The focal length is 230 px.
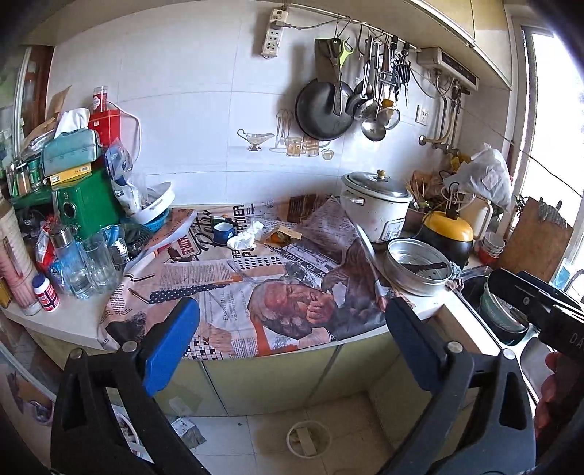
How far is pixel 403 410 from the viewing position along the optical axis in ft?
1.999

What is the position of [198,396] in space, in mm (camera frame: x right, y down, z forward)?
(-291, 493, 514)

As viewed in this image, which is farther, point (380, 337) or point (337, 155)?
point (337, 155)

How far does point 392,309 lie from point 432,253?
68.8 centimetres

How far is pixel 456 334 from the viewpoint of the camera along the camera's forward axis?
0.443m

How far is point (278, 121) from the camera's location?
2.258 ft

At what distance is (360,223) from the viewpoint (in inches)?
25.90

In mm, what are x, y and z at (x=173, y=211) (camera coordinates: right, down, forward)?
(-420, -86, 712)

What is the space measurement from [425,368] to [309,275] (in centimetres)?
50.5

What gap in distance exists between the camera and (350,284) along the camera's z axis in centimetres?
55.3

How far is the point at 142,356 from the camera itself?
0.198ft

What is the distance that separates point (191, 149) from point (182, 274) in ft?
1.380

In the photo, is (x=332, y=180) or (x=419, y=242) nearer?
(x=419, y=242)

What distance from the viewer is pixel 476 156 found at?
62.0cm

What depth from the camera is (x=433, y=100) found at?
73.8 cm

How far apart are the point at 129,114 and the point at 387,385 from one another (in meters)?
1.423
